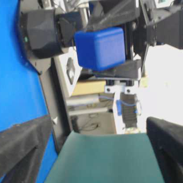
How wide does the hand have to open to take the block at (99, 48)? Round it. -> 5 centimetres
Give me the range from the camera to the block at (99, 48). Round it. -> 29 centimetres
